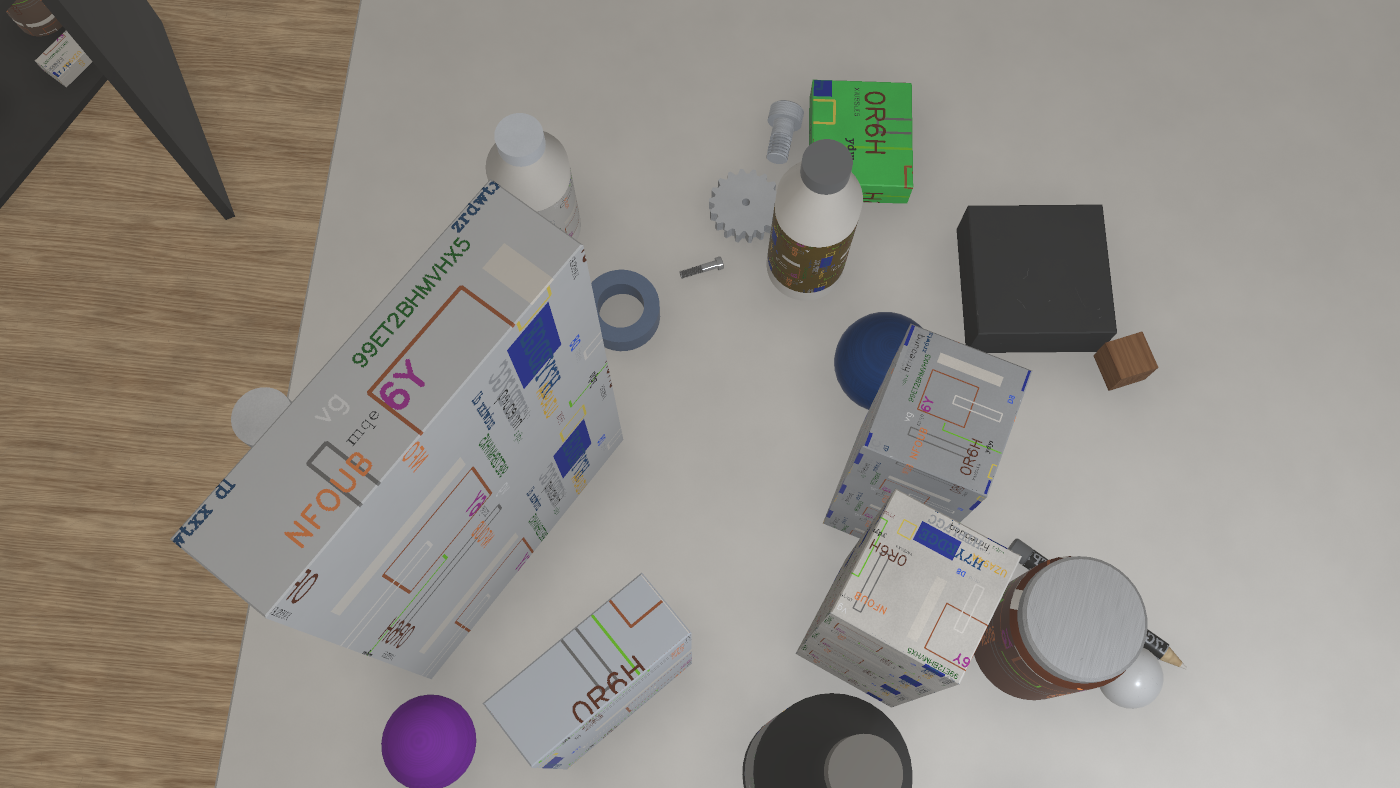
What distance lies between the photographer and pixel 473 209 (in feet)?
1.78

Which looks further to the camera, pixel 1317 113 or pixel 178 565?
pixel 178 565

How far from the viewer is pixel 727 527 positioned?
83.8 cm

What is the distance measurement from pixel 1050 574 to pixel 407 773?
0.39 meters

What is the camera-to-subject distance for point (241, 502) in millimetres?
506

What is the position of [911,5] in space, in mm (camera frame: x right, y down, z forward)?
(160, -294, 954)

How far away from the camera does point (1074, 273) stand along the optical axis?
848 millimetres

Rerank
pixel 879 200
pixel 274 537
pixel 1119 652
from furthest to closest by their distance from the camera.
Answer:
pixel 879 200 > pixel 1119 652 > pixel 274 537

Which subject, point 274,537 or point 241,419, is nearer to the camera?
point 274,537

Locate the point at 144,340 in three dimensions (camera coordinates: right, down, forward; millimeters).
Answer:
(-753, -73, 1712)

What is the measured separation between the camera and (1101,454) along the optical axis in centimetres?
85.3

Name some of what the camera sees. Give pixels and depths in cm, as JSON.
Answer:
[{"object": "bottle", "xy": [814, 222], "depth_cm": 77.2}, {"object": "bolt", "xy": [783, 129], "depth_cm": 90.1}]

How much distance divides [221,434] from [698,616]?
3.502 ft

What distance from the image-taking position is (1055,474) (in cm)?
84.9

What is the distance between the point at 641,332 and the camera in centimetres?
85.7

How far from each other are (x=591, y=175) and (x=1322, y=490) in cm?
54.8

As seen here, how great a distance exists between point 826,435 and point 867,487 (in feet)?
0.49

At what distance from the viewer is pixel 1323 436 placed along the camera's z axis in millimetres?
858
